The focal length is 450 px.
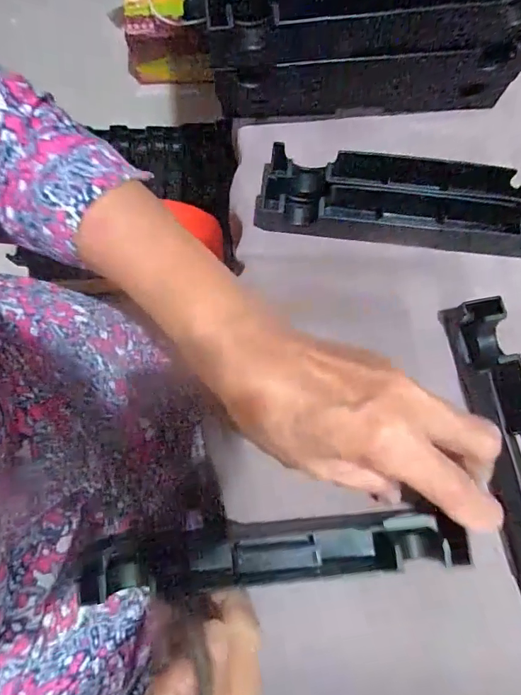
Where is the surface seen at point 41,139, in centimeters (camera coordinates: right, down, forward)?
(-11.8, -11.2, 24.6)

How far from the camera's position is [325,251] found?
0.295 meters

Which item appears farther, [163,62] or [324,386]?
[163,62]

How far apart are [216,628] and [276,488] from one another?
82 millimetres

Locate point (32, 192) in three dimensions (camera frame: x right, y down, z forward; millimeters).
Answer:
(-122, -83, 246)

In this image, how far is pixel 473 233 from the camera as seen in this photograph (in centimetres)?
28.4

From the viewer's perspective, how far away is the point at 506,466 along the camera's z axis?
0.259m

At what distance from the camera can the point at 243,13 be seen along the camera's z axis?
0.813 m

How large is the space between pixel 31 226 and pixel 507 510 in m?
0.316

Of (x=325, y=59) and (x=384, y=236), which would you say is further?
(x=325, y=59)

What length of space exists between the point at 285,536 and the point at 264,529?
0.013 meters

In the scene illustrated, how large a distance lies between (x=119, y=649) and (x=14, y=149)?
290mm

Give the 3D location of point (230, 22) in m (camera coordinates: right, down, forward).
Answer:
(-0.056, -0.615, 0.837)

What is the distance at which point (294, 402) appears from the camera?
196 mm

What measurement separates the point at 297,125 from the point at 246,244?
0.098 m

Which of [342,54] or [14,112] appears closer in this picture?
[14,112]

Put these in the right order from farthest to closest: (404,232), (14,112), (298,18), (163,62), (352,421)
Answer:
(163,62) → (298,18) → (404,232) → (14,112) → (352,421)

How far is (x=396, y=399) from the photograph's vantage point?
0.621 ft

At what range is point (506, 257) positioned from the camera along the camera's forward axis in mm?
288

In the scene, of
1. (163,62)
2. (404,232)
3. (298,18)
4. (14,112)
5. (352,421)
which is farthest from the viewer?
(163,62)

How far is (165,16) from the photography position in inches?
33.62

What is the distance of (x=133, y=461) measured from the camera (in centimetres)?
29.2

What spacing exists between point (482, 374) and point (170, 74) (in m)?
0.965
